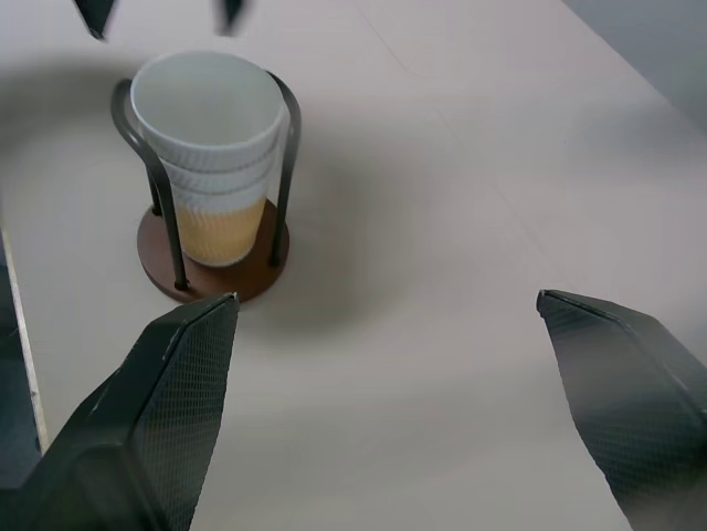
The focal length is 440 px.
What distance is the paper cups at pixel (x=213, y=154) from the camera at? About 19.7 cm.
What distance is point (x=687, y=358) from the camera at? About 6.7 cm.
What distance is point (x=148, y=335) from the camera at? About 7.3 cm.
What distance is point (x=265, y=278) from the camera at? About 30.5 cm.
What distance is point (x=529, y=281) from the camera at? About 37.6 cm.
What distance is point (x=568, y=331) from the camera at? About 8.9 cm.
